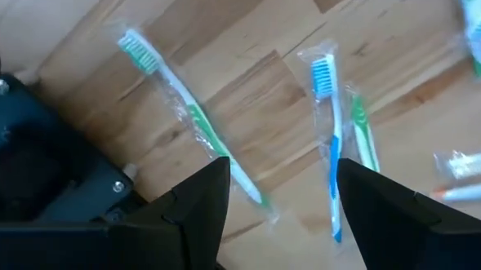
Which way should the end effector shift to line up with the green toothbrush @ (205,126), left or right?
left
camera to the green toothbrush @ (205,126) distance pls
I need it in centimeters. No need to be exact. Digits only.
21
